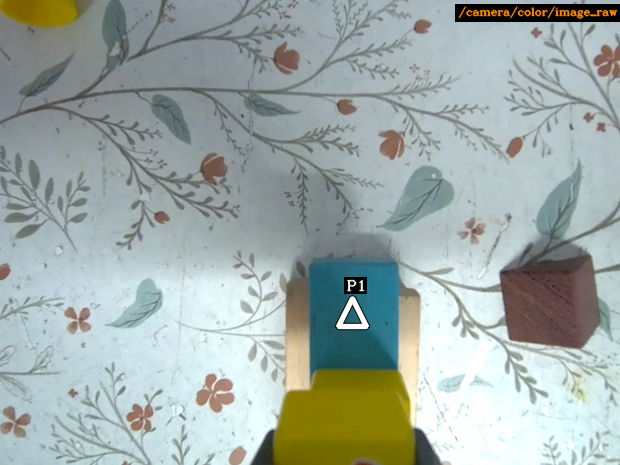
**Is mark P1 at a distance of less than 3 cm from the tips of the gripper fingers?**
nope

